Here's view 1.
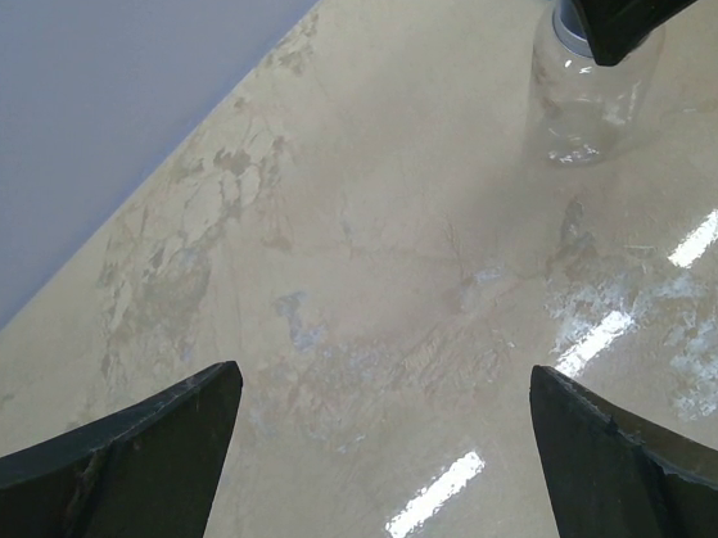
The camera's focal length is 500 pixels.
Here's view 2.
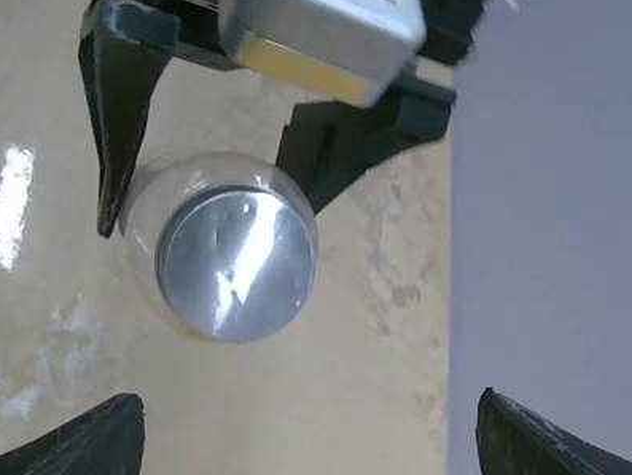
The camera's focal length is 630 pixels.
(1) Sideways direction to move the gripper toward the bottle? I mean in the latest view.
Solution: left
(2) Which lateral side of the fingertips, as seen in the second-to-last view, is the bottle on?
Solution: right
